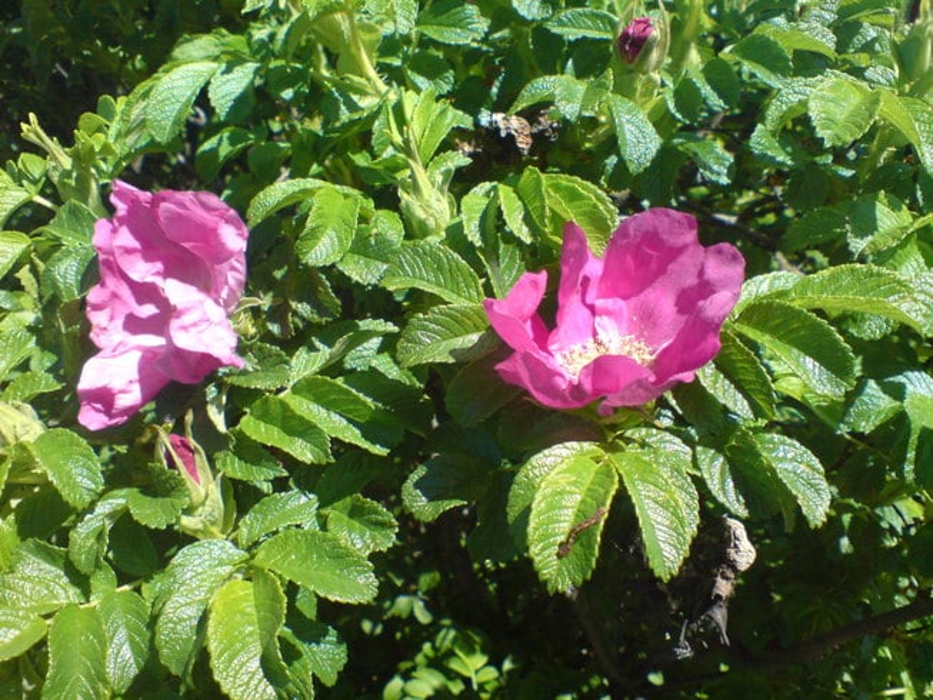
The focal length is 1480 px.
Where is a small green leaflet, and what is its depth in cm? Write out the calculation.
Position in the image: (660, 499)
Edges: (646, 430), (675, 573)
Apparent size = √((675 − 646)² + (573 − 430)²) = 146 px
Actual size ≈ 3.9 cm
Depth = focal length × actual size / apparent size = 1480 × 3.9 / 146 = 39.5 cm
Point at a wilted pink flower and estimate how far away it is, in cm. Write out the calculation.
Position in the image: (622, 315)
Edges: (499, 372), (739, 255)
Apparent size = √((739 − 499)² + (372 − 255)²) = 267 px
Actual size ≈ 7.8 cm
Depth = focal length × actual size / apparent size = 1480 × 7.8 / 267 = 43.2 cm
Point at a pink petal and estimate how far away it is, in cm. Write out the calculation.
Position in the image: (575, 292)
Edges: (569, 347), (580, 229)
Apparent size = √((580 − 569)² + (347 − 229)²) = 119 px
Actual size ≈ 3.5 cm
Depth = focal length × actual size / apparent size = 1480 × 3.5 / 119 = 43.5 cm
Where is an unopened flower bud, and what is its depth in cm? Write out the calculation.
Position in the image: (199, 486)
Edges: (173, 433), (217, 536)
Apparent size = √((217 − 173)² + (536 − 433)²) = 112 px
Actual size ≈ 3.3 cm
Depth = focal length × actual size / apparent size = 1480 × 3.3 / 112 = 43.6 cm
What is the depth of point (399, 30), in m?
0.515
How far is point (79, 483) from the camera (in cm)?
42.6
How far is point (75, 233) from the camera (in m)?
0.485
